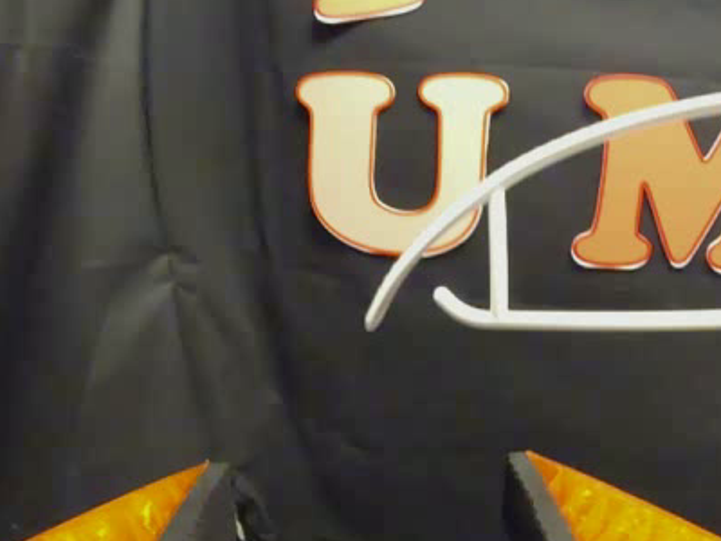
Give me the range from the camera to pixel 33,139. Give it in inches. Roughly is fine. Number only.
27
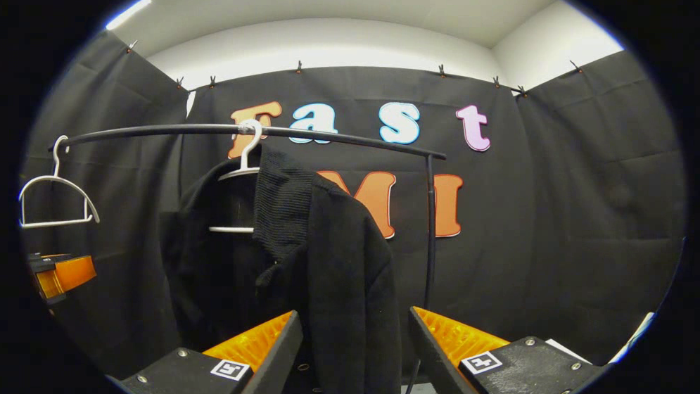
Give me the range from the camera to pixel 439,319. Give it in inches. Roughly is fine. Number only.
4
